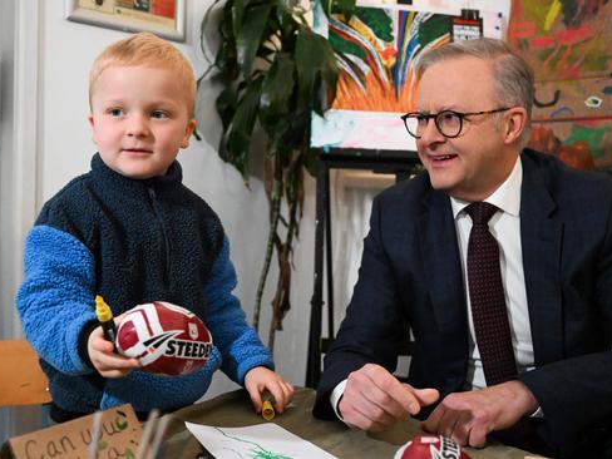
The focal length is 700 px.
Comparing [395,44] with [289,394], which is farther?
[395,44]

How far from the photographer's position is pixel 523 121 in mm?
1591

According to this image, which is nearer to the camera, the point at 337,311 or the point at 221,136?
the point at 221,136

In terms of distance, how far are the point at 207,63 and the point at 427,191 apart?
125 centimetres

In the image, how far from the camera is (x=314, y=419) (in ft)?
3.69

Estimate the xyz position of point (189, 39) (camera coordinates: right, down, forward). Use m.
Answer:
(-0.41, -0.67, 2.50)

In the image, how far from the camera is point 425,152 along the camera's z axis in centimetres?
156

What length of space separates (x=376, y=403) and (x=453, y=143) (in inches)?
27.1

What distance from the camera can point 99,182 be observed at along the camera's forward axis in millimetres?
1164

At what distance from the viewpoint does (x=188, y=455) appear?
0.89 metres

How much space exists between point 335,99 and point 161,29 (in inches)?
25.1

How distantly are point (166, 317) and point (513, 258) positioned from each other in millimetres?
932

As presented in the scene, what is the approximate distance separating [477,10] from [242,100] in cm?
91

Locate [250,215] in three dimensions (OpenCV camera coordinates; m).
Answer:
(-0.22, -0.06, 2.77)

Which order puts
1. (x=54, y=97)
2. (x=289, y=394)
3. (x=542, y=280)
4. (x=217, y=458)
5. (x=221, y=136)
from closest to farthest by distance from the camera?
(x=217, y=458)
(x=289, y=394)
(x=542, y=280)
(x=54, y=97)
(x=221, y=136)

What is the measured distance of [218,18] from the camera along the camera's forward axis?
8.17ft

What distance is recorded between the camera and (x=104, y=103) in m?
1.14

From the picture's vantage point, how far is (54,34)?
2.13 meters

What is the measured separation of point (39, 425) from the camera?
7.06 feet

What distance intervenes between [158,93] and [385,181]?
6.30 feet

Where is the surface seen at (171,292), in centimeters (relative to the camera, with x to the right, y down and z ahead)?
(-22, 11, 117)

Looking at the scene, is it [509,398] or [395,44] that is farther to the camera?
[395,44]

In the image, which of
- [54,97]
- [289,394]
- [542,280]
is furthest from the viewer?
[54,97]
